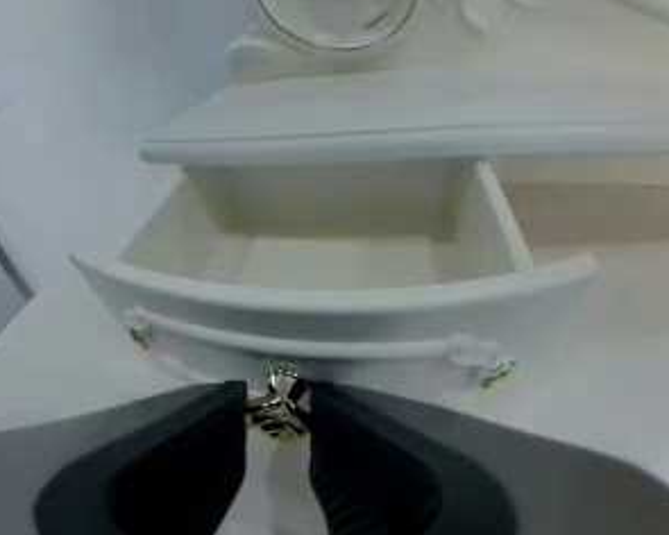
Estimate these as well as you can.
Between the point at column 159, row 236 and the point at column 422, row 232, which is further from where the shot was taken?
The point at column 422, row 232 is further.
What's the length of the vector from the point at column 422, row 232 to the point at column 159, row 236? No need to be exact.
About 13 centimeters, straight-line.
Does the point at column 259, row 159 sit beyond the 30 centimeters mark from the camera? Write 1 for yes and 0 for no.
0
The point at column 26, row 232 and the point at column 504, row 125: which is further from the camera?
The point at column 26, row 232 lies farther out.
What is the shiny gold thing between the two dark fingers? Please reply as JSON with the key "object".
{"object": "drawer knob"}
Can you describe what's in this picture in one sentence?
A dark two-fingered gripper holds a shiny gold knob on the curved front of an open, empty white drawer in a piece of white furniture.
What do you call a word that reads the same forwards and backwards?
It is called a palindrome.
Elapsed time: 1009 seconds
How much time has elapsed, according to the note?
1009 seconds
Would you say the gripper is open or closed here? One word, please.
Closed
